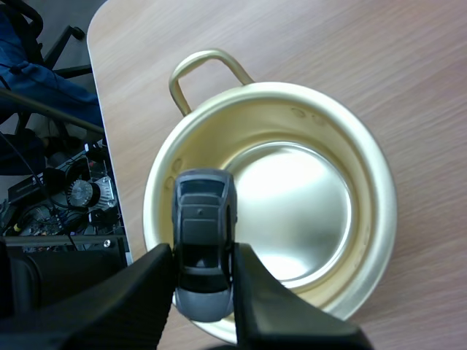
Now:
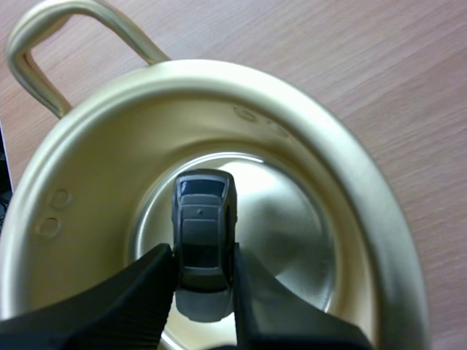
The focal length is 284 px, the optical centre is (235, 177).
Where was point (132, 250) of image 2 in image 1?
hidden
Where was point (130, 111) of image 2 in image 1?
[227, 111]
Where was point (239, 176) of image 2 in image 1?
[286, 156]
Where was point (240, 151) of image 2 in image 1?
[287, 140]
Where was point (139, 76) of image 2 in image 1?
[237, 91]
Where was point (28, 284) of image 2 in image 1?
[159, 215]
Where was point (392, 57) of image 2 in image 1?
[386, 79]
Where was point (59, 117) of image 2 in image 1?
[184, 115]
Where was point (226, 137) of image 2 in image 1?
[279, 130]
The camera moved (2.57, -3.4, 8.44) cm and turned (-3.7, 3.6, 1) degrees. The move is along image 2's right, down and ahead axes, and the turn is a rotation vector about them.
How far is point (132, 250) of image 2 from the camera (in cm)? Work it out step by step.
Same point in image 1: hidden, so can't triangulate
Depth by eye ≈ 18.0 cm
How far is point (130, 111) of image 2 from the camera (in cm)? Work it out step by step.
Same point in image 1: (227, 111)
Lens distortion: small
Without the rotation = (227, 111) rotated by (3.7, -3.6, -1) degrees = (207, 91)
Parallax in x = 207 - 130 = 77 px
Pixels from centre = 207 - 235 = -28 px
Depth = (focal length * move right - pixels from centre * move ahead) / parallax = (284 * 2.57 - (-28) * 8.44) / 77 = (729.88 - (-236.32)) / 77 = 966.2 / 77 = 12.5 cm
